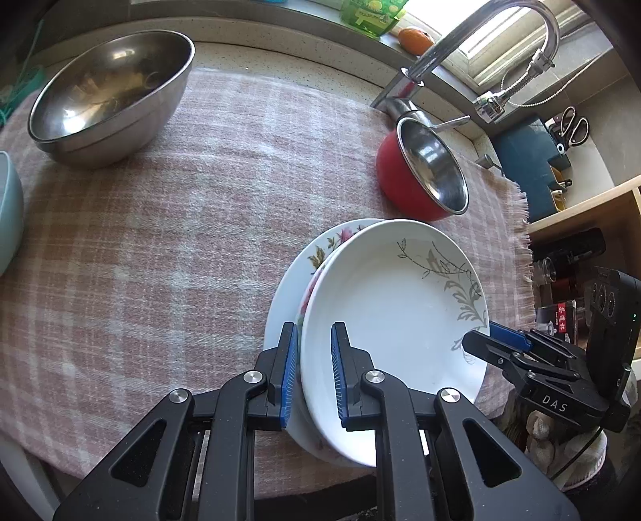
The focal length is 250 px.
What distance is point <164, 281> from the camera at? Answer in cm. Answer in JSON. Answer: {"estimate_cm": 14.7}
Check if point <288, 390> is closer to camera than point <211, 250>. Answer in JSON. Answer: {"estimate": true}
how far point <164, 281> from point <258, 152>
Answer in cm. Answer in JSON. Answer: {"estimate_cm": 13.1}
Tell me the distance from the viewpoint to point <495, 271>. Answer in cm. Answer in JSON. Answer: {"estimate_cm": 31.3}
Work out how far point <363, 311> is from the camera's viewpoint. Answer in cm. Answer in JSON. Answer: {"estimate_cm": 17.0}
